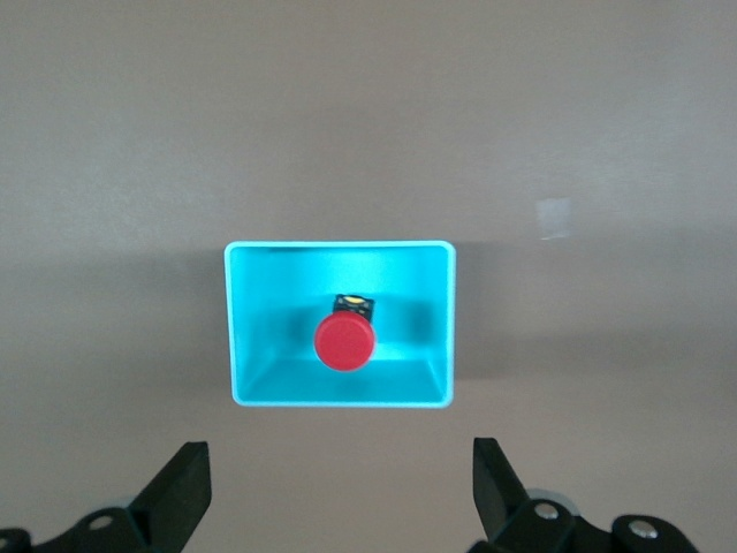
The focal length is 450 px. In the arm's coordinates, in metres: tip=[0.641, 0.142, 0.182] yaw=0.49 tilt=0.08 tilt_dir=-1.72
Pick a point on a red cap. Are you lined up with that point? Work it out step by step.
Red cap: pixel (343, 336)
Spot straight below the gripper: (363, 355)
Gap right in the image ≈ -0.012 m
Gap up in the image ≈ 0.012 m
Image right, in the arm's axes = (cos(yaw), sin(yaw)) = (cos(0.49), sin(0.49)) = (0.882, 0.471)
Image up, in the arm's axes = (-sin(yaw), cos(yaw)) = (-0.471, 0.882)
Move = gap right * image right + gap up * image up = -0.012 * (0.882, 0.471) + 0.012 * (-0.471, 0.882) = (-0.016, 0.005) m
Target = tip + move = (0.641, 0.142) + (-0.016, 0.005) = (0.625, 0.147) m
Length of the move = sqrt((-0.016)^2 + 0.005^2) = 0.017 m
Lined up (within 0.02 m)? 0.017 < 0.02, so yes
